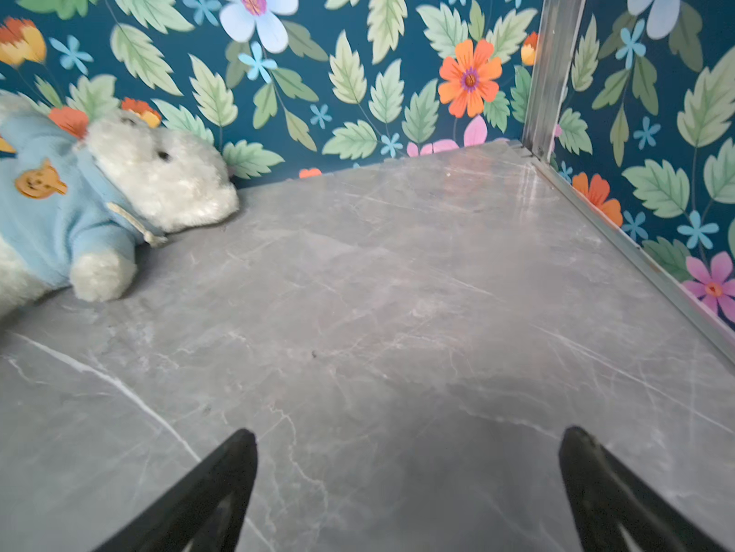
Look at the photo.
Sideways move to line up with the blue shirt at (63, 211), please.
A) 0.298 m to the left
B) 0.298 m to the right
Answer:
A
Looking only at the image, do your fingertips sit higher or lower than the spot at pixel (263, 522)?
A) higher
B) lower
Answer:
A
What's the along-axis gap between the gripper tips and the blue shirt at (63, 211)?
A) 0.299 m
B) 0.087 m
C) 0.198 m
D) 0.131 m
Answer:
C
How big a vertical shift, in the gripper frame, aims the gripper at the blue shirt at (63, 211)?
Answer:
0.009 m up
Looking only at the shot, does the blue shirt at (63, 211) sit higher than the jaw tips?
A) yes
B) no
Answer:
A
